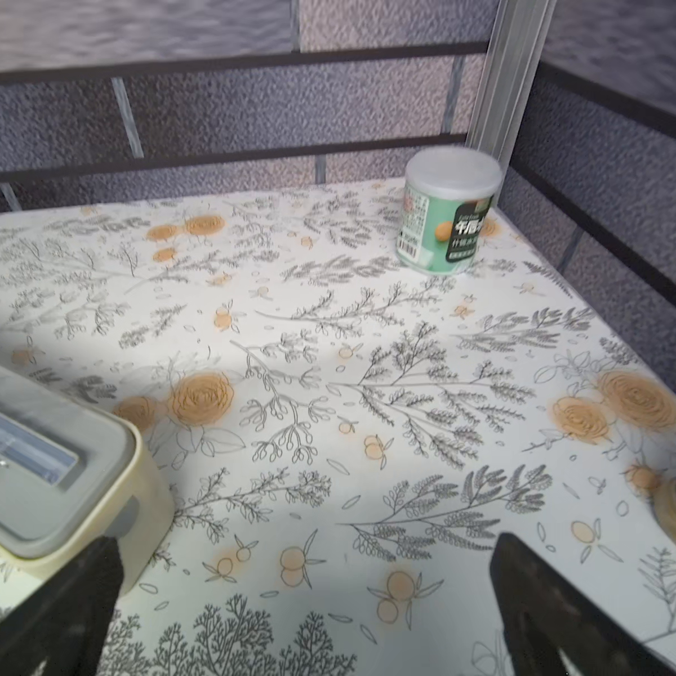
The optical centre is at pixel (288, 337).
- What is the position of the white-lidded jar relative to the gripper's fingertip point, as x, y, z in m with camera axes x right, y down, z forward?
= 0.109, -0.159, 0.174
